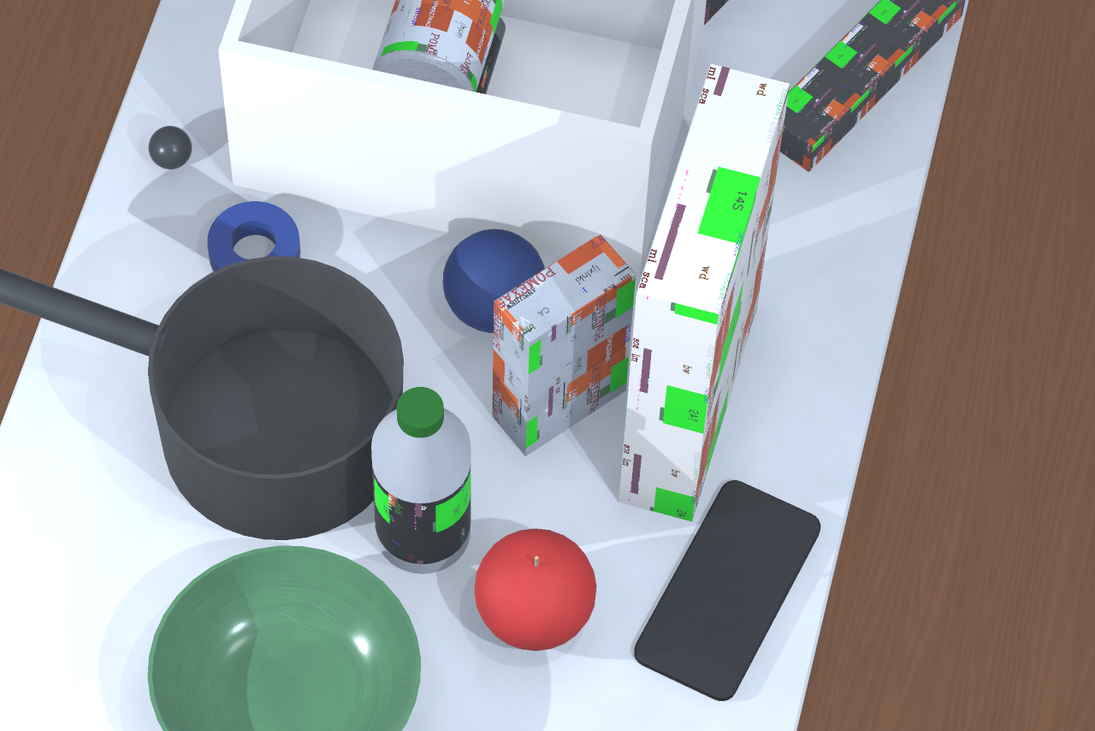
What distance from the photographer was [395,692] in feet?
7.430

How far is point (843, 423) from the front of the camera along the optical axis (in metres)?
2.397

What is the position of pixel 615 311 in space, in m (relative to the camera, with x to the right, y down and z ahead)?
(0.045, -0.036, 2.291)

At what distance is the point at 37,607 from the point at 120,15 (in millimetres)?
1252

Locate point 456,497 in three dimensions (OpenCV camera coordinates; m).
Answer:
(-0.059, 0.086, 2.257)

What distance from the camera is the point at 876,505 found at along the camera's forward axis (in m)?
3.204

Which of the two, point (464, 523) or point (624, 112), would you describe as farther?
point (624, 112)

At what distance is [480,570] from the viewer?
89.64 inches

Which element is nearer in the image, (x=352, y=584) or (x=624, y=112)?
(x=352, y=584)

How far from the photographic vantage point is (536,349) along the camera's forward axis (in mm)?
2257

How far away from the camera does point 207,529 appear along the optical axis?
234.7 centimetres

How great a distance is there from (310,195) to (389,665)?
377mm

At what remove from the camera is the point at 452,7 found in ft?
7.929

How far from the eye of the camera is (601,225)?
2.408m

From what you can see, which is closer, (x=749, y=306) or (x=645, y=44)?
(x=749, y=306)

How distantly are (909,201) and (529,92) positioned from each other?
287 mm

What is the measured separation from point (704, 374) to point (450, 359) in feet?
0.948
